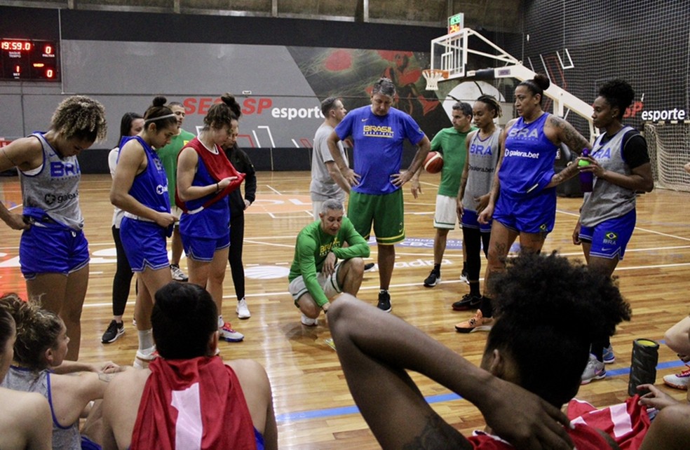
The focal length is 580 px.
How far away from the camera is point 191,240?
162 inches

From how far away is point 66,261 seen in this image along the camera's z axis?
324 centimetres

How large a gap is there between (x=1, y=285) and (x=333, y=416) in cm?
417

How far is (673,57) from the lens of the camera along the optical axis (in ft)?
46.6

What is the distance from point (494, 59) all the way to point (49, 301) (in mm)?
18798

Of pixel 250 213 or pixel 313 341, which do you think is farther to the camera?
pixel 250 213

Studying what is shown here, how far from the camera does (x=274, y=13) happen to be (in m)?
18.3

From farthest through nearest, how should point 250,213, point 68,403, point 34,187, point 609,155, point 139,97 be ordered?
point 139,97, point 250,213, point 609,155, point 34,187, point 68,403

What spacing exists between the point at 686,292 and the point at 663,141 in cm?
1040

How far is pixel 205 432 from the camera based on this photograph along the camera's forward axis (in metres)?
1.60

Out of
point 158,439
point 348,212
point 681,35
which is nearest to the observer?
point 158,439

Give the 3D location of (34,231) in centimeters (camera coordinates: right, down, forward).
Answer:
(-168, 4, 316)

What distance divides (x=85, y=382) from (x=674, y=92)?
15533 mm

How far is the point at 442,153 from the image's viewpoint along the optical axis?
6.36 meters

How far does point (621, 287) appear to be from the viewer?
599 centimetres

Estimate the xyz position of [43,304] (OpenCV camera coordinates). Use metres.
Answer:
(-1.66, 0.44, 3.21)

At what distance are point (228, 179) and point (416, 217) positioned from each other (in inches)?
260

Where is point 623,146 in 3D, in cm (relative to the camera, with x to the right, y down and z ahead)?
(180, -51, 377)

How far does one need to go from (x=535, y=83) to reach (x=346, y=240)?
1914 millimetres

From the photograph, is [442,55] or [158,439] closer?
[158,439]

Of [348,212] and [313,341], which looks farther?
[348,212]

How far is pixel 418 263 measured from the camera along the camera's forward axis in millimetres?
6973

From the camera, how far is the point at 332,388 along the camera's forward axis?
366cm
